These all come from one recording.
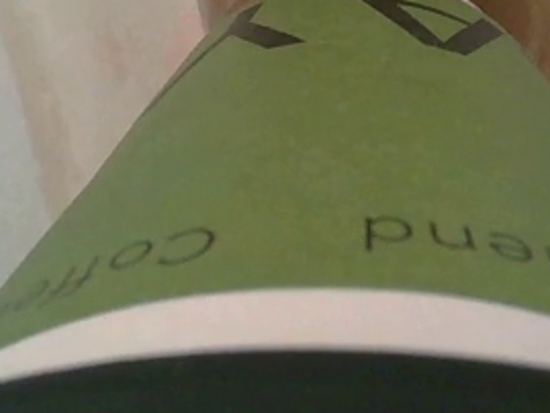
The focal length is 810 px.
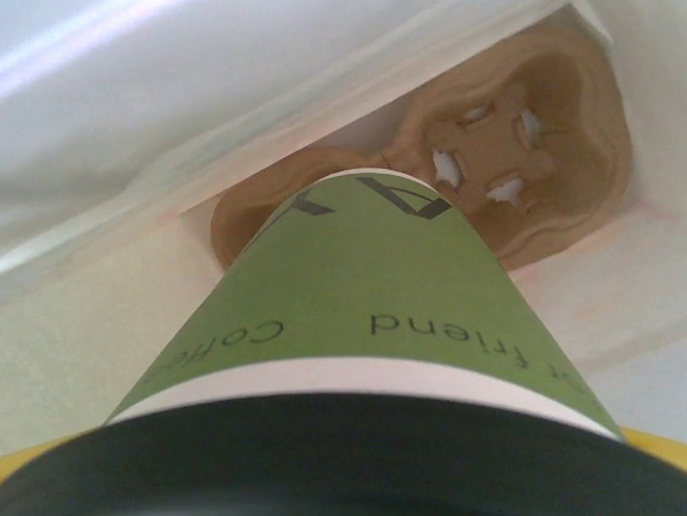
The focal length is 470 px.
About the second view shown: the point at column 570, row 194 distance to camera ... 255 millimetres
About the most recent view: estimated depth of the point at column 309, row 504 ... 48 millimetres
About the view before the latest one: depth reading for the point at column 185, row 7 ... 285 millimetres
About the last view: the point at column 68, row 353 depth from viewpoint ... 327 millimetres
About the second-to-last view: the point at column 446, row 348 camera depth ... 49 millimetres
